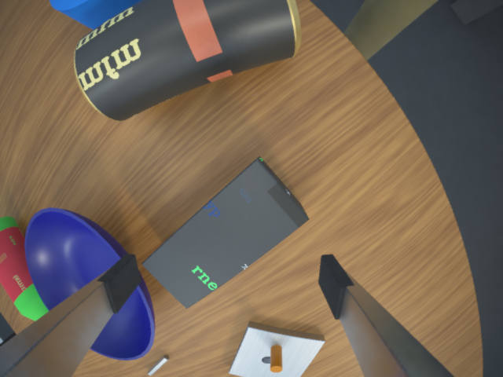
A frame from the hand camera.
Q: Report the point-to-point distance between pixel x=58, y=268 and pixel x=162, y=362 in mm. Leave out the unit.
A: 149
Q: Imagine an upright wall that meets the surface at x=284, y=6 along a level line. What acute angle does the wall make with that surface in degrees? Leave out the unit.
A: 57
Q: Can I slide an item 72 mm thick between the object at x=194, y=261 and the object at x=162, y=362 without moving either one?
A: yep
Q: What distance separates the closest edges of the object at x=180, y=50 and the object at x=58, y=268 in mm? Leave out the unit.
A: 70
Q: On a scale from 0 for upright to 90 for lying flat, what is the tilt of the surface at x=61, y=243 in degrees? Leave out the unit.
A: 52
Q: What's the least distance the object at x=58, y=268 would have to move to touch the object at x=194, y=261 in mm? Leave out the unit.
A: 9
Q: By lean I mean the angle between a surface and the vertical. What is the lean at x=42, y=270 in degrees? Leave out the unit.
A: 30
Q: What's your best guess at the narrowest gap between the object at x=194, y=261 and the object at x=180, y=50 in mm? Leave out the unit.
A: 50
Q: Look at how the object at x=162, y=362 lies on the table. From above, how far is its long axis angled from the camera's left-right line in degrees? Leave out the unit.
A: 54
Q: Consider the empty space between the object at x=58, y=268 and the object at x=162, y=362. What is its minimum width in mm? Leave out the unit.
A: 47
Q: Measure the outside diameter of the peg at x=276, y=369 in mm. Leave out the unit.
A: 10
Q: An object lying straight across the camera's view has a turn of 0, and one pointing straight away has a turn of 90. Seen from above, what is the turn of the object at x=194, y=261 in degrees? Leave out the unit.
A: 42
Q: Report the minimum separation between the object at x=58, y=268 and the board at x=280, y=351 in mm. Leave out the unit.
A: 75
